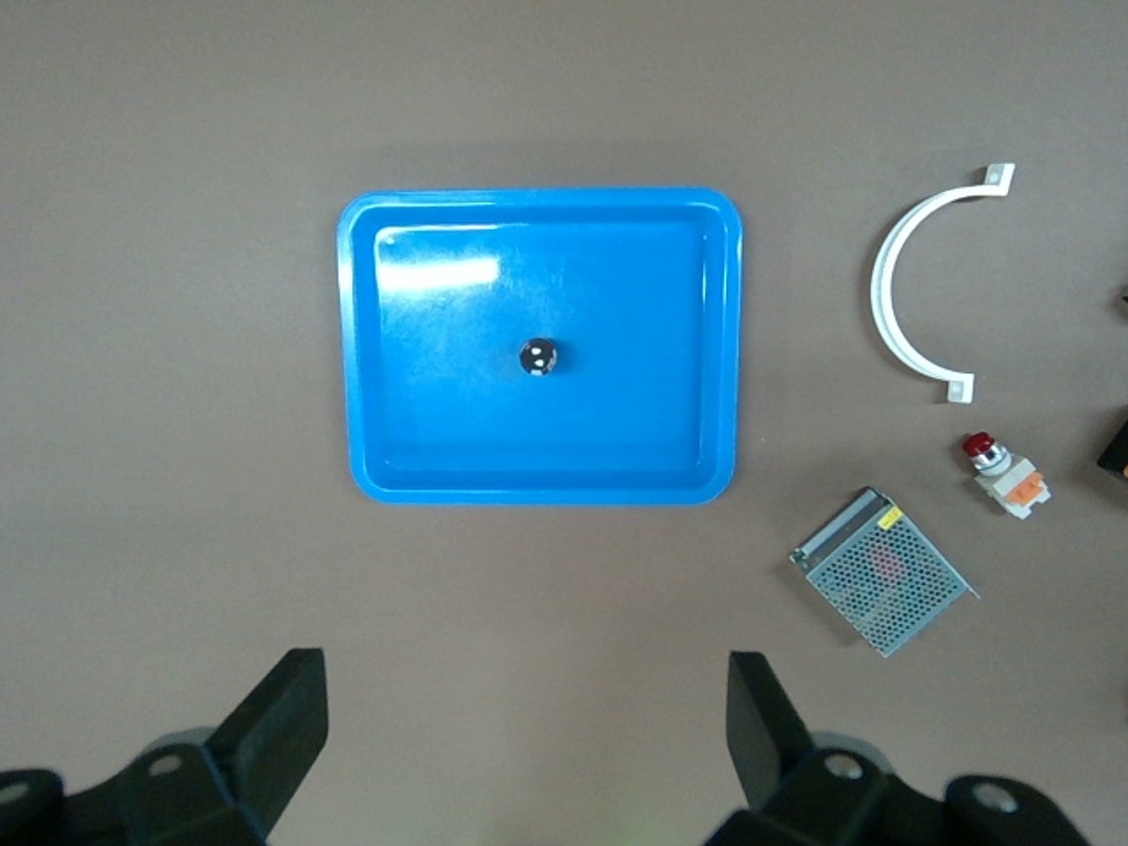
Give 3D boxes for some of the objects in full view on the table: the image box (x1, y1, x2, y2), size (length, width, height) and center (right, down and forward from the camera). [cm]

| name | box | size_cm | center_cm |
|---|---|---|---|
| metal power supply | [791, 488, 975, 657] | [12.4, 9.8, 3.8] | [28.1, 13.2, 61.2] |
| blue plastic tray | [338, 189, 742, 504] | [33.0, 26.1, 3.2] | [-2.1, -6.1, 59.1] |

